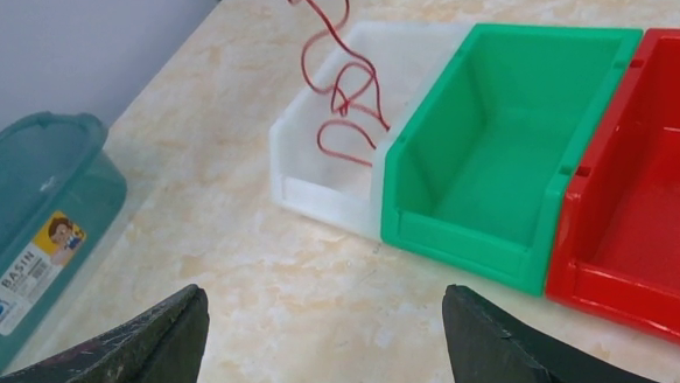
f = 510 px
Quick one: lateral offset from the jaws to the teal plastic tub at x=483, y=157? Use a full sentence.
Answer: I need to move sideways to line up with the teal plastic tub at x=483, y=157, and the move is 121 mm to the right.
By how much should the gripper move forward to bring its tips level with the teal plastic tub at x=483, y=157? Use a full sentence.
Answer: Measured along the approach axis, the fingertips are short of the teal plastic tub at x=483, y=157 by 228 mm.
